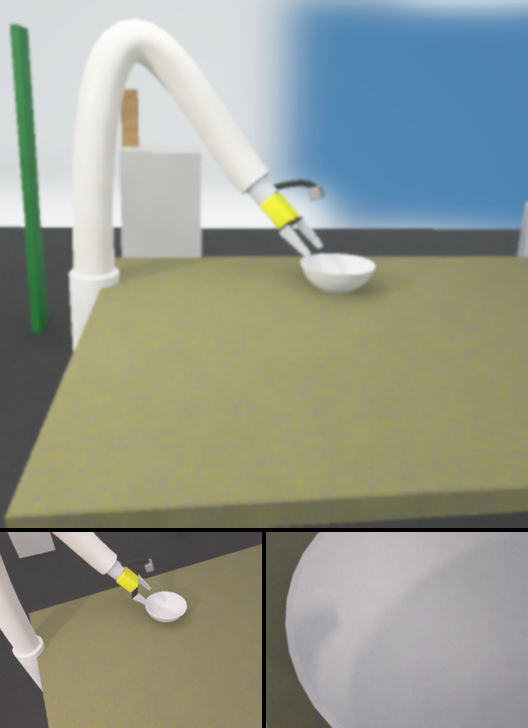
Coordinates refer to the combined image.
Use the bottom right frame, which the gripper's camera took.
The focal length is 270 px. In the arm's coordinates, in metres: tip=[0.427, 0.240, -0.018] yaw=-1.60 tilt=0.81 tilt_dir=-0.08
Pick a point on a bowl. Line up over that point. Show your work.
Bowl: at (438, 633)
Going straight down, the gripper lands at: (388, 725)
Offset right in the image: about 0.032 m
Offset up in the image: about 0.056 m
Image right, in the arm's axes = (cos(yaw), sin(yaw)) = (cos(-1.60), sin(-1.60)) = (-0.029, -1.000)
Image up, in the arm's axes = (-sin(yaw), cos(yaw)) = (1.000, -0.029)
Move = offset right * image right + offset up * image up = 0.032 * (-0.029, -1.000) + 0.056 * (1.000, -0.029) = (0.055, -0.034) m
Target = tip + move = (0.427, 0.240) + (0.055, -0.034) = (0.482, 0.206) m
Distance to move = sqrt(0.055^2 + (-0.034)^2) = 0.065 m
Lined up before moving (within 0.02 m)? 0.065 >= 0.02, so no
